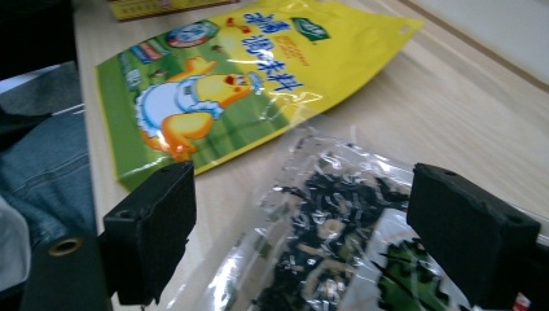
Query: Let me know the depth of the spot at (99,90). (in mm) Answer in a sentence.
Result: I'd estimate 199 mm.
Query: I want to know how far the spot at (194,99) is from the camera. (in mm) Tell me briefly.
Result: Estimated at 174 mm.
Query: From the camera's point of view, is the spot at (263,174) more than 360 mm away? Reply YES or NO.
Result: NO
Query: How far off is the spot at (443,114) from whoever took this picture (mm)? Tell me briefly.
Result: 176 mm or so.
Query: For this image, determine the depth of the spot at (341,207). (in mm) Tell me briefly.
Result: 134 mm from the camera.
